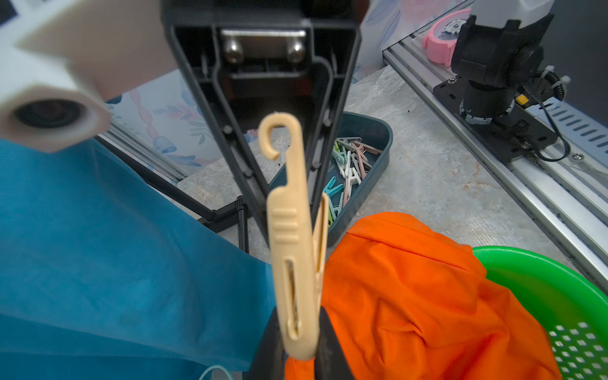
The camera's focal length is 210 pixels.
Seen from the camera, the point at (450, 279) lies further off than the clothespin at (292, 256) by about one hundred twenty-nine millimetres.
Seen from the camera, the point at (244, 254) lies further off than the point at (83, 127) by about two hundred nine millimetres.
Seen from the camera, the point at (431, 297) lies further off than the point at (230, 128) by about one hundred twenty-five millimetres.
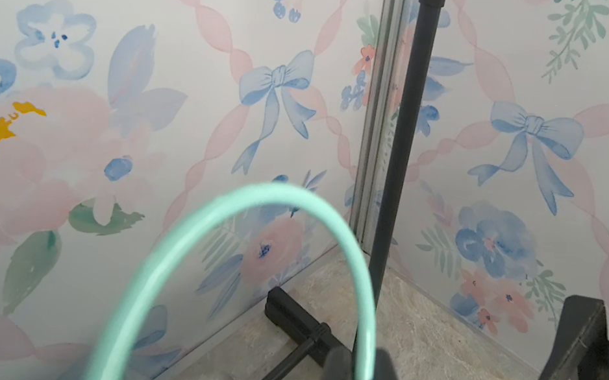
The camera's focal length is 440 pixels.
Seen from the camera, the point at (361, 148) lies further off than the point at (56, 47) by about four hundred sixty-one millimetres.
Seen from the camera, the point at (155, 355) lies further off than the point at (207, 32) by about one hundred ninety-four millimetres.
